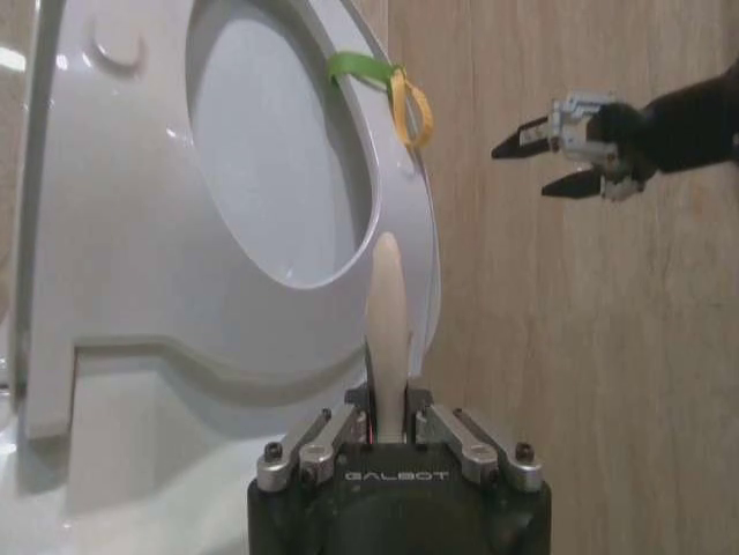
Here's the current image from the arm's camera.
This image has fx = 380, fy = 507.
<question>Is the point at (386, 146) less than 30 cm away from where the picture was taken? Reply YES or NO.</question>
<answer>NO</answer>
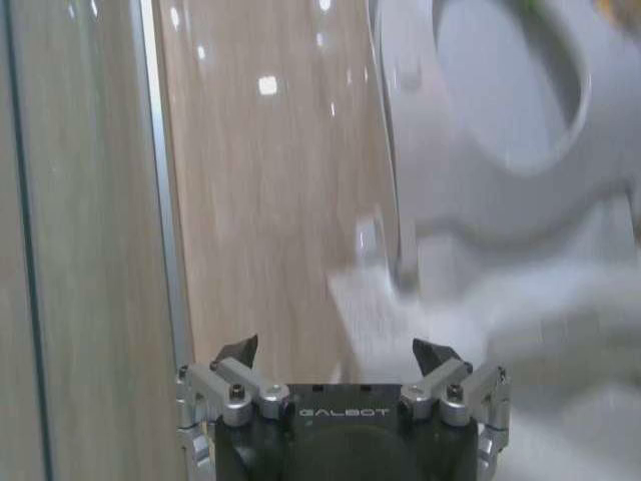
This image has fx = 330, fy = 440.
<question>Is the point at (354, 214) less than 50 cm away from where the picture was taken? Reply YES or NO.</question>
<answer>NO</answer>
